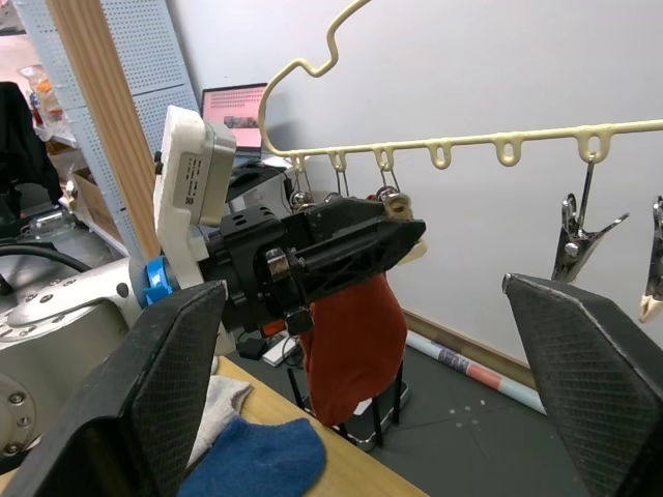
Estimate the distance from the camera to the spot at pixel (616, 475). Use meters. 0.066 m
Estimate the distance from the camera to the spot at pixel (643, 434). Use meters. 0.061 m
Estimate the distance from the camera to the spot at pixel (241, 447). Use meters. 0.372 m
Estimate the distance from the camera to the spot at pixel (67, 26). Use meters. 0.390 m
